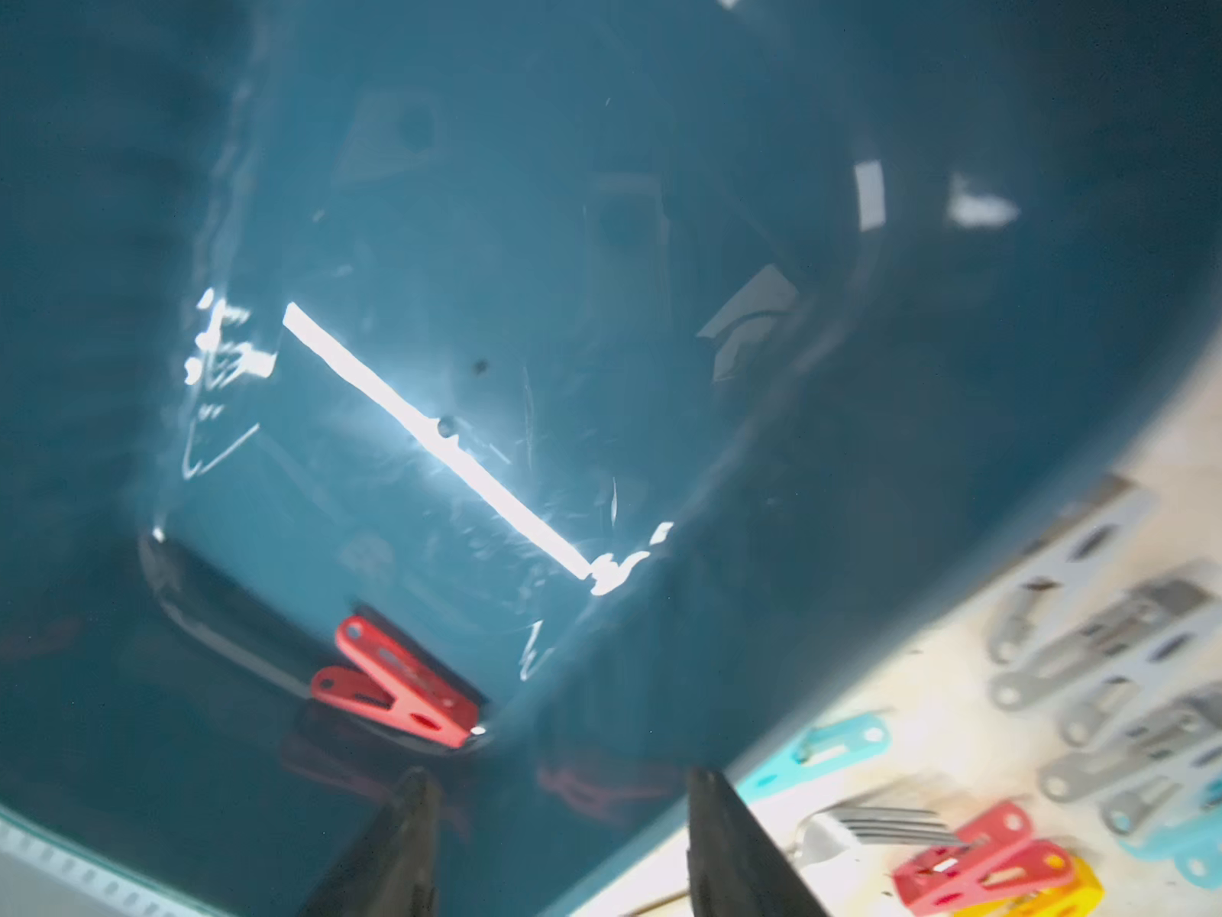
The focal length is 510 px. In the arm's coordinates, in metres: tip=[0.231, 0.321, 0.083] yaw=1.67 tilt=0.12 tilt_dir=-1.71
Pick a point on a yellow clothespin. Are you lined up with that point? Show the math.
Yellow clothespin: at (1081, 889)
Spot straight below the gripper: (593, 562)
Gap right in the picture ≈ 0.180 m
Gap up in the picture ≈ -0.116 m
Picture right, in the arm's axes = (cos(yaw), sin(yaw)) = (cos(1.67), sin(1.67)) = (-0.099, 0.995)
Picture up, in the arm's axes = (-sin(yaw), cos(yaw)) = (-0.995, -0.099)
Move = gap right × picture right + gap up × picture up = 0.180 × (-0.099, 0.995) + (-0.116) × (-0.995, -0.099) = (0.098, 0.191) m
Target = tip + move = (0.231, 0.321) + (0.098, 0.191) = (0.329, 0.512) m
Distance to move = √(0.098² + 0.191²) = 0.215 m
Lined up (within 0.02 m)? 0.215 ≥ 0.02, so no
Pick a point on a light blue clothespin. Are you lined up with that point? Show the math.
Light blue clothespin: at (837, 746)
Spot straight below the gripper: (593, 562)
Gap right in the picture ≈ 0.087 m
Gap up in the picture ≈ -0.069 m
Picture right, in the arm's axes = (cos(yaw), sin(yaw)) = (cos(1.67), sin(1.67)) = (-0.099, 0.995)
Picture up, in the arm's axes = (-sin(yaw), cos(yaw)) = (-0.995, -0.099)
Move = gap right × picture right + gap up × picture up = 0.087 × (-0.099, 0.995) + (-0.069) × (-0.995, -0.099) = (0.060, 0.093) m
Target = tip + move = (0.231, 0.321) + (0.060, 0.093) = (0.291, 0.414) m
Distance to move = √(0.060² + 0.093²) = 0.111 m
Lined up (within 0.02 m)? 0.111 ≥ 0.02, so no
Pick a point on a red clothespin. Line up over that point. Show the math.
Red clothespin: at (1000, 864)
Spot straight below the gripper: (593, 562)
Gap right in the picture ≈ 0.155 m
Gap up in the picture ≈ -0.115 m
Picture right, in the arm's axes = (cos(yaw), sin(yaw)) = (cos(1.67), sin(1.67)) = (-0.099, 0.995)
Picture up, in the arm's axes = (-sin(yaw), cos(yaw)) = (-0.995, -0.099)
Move = gap right × picture right + gap up × picture up = 0.155 × (-0.099, 0.995) + (-0.115) × (-0.995, -0.099) = (0.099, 0.166) m
Target = tip + move = (0.231, 0.321) + (0.099, 0.166) = (0.330, 0.487) m
Distance to move = √(0.099² + 0.166²) = 0.193 m
Lined up before moving (within 0.02 m)? 0.193 ≥ 0.02, so no
